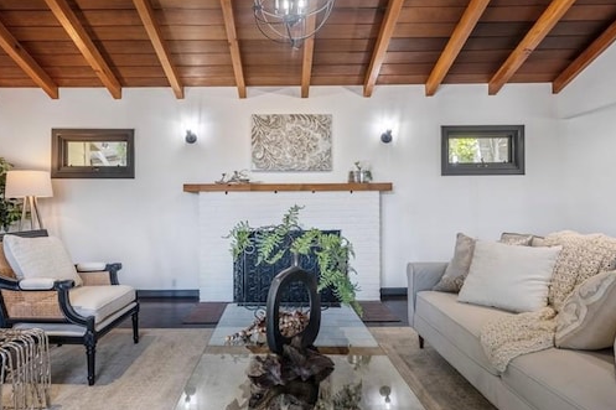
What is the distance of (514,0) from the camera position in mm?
3585

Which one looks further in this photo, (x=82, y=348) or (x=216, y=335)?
(x=82, y=348)

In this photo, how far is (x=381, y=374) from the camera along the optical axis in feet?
5.92

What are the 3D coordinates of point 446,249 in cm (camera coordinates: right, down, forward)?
(174, 56, 484)

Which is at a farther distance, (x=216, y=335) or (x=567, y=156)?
(x=567, y=156)

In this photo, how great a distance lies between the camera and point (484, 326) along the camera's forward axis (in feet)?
6.63

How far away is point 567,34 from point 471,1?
53.4 inches

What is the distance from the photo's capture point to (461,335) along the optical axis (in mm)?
2146

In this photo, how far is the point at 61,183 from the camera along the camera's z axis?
473 centimetres

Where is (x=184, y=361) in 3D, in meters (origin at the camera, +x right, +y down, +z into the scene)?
(-0.90, 1.14, 2.84)

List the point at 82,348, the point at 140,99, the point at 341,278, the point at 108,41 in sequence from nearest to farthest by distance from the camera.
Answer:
the point at 341,278
the point at 82,348
the point at 108,41
the point at 140,99

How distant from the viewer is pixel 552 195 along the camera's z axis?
4.82m

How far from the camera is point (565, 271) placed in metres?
2.18

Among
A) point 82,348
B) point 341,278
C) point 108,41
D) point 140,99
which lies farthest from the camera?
point 140,99

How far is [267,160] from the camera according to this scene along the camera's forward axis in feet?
15.5

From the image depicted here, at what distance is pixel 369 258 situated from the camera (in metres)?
4.61

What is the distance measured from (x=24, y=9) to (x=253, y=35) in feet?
7.02

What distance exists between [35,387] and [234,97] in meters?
3.55

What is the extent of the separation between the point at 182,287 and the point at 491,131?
169 inches

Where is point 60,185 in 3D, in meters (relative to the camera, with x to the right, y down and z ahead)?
(-3.01, -0.24, 4.73)

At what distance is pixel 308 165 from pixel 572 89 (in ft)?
10.7

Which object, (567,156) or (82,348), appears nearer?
(82,348)

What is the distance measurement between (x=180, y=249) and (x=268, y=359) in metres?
3.30
